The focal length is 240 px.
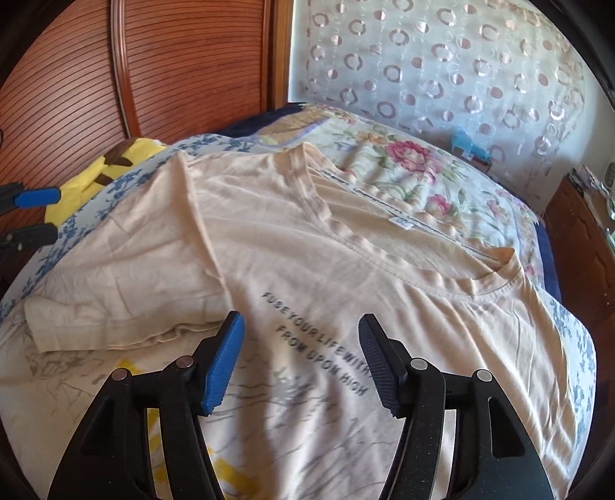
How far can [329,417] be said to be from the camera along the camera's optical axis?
9.8 cm

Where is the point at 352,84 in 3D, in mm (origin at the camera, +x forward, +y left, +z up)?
(1486, -409, 1349)

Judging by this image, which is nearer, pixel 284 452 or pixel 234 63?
pixel 284 452

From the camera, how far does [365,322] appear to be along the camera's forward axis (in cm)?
10.5

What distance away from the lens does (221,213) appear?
0.183m

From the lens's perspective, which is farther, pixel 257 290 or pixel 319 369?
pixel 257 290

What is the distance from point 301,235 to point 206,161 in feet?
0.492

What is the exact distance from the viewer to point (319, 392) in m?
0.106

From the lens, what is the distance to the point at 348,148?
2.782 ft

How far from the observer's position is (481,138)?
1200 mm

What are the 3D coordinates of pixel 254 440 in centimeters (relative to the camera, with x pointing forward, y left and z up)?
(8.8, 2.3, -9.0)

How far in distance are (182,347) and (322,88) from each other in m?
2.124

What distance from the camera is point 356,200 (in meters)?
0.200

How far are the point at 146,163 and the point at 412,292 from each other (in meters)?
0.338

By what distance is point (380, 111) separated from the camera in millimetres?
1536

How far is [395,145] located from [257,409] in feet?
3.517

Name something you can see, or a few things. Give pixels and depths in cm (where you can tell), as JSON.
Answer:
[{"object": "curtain", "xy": [442, 69]}, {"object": "printed lettering", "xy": [315, 342], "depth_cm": 12.4}, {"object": "peach T-shirt", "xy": [307, 250], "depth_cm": 16.3}]

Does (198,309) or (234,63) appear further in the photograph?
(234,63)
